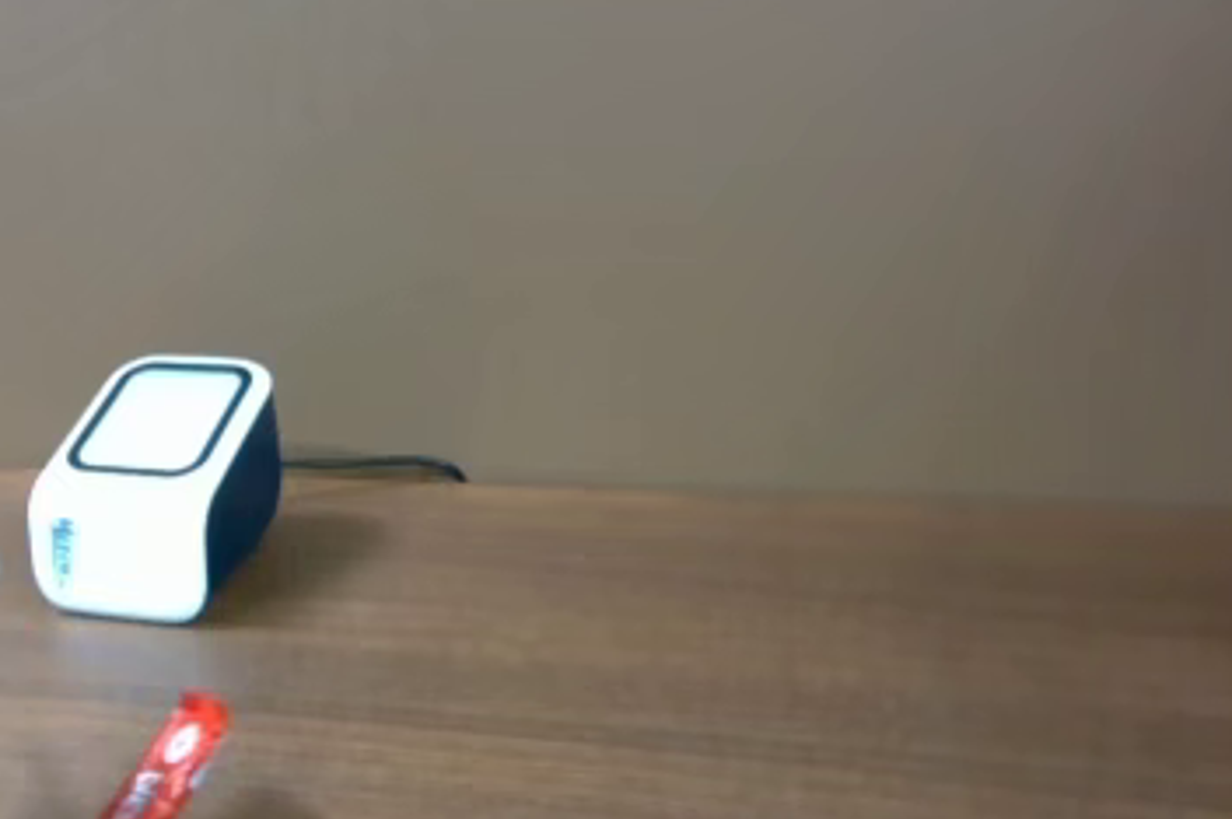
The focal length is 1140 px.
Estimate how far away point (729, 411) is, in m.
0.599
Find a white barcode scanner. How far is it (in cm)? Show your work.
Position in the image: (159, 484)
Edge pixels: (33, 490), (278, 490)
Apparent size = 278 − 33 = 245 px
Physical size ≈ 11.2 cm
Depth = focal length × physical size ÷ apparent size = 1140 × 11.2 ÷ 245 = 52.1 cm
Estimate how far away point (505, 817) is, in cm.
38.5
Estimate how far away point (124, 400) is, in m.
0.549
